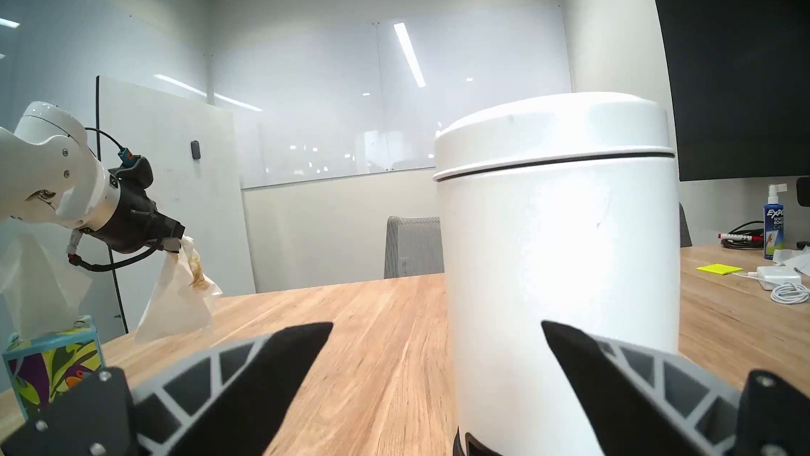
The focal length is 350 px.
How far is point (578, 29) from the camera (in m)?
2.335
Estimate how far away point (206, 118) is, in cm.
231.0
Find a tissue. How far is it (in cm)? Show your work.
Location: (179, 300)
Edges: (155, 286), (213, 310)
Size in pixels = √((213 − 155)² + (310 − 286)²) = 63 px
Real size ≈ 8.9 cm
Distance = focal length × real size / size in pixels = 350 × 8.9 / 63 = 49.4 cm
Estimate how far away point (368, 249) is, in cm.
285.8
